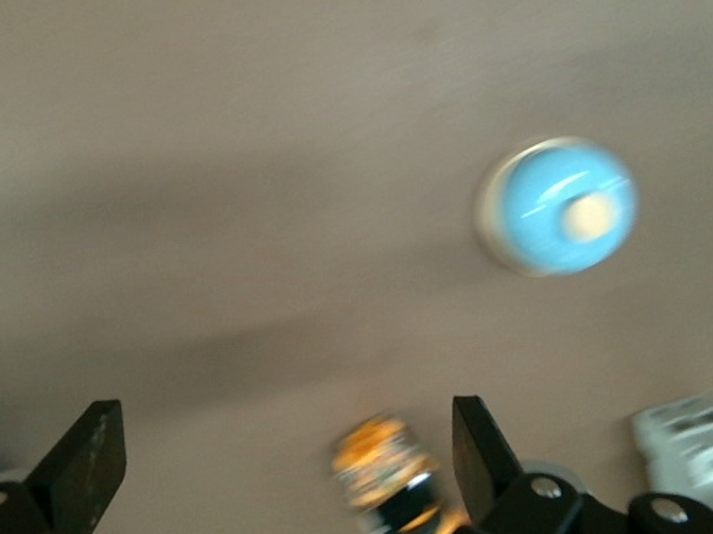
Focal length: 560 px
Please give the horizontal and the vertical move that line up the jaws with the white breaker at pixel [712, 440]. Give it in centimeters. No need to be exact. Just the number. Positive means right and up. +19, -6
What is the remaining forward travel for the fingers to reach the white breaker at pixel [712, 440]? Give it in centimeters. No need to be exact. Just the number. 8
